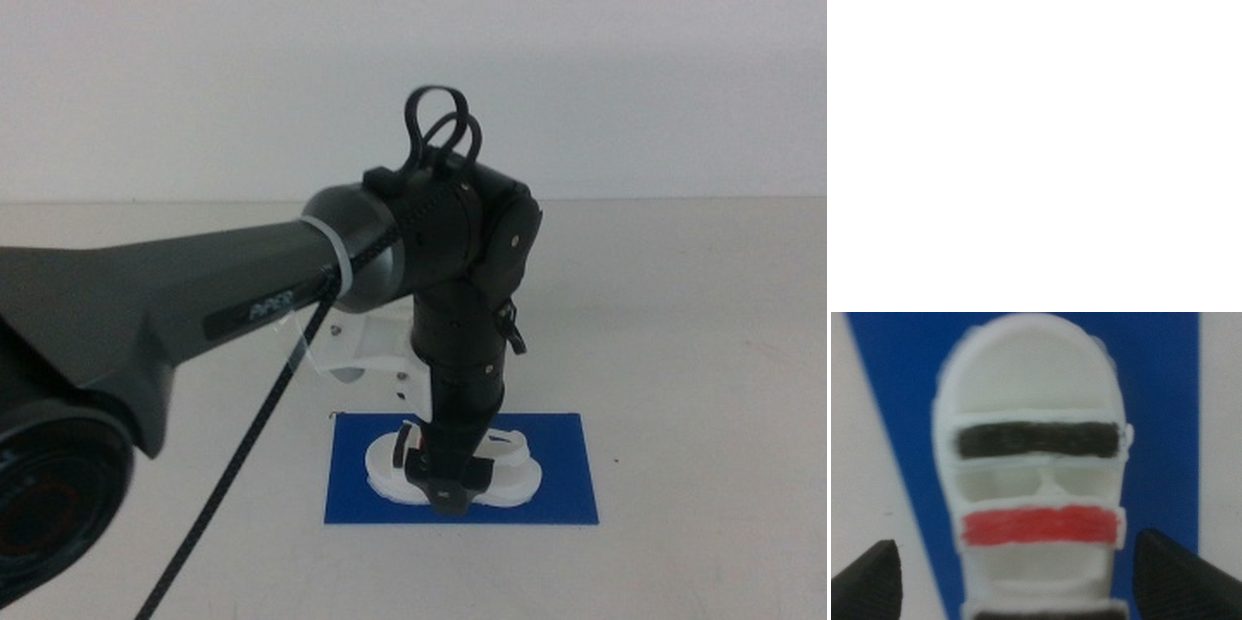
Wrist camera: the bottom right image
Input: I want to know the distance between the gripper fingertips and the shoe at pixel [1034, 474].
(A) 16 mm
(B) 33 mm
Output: (B) 33 mm
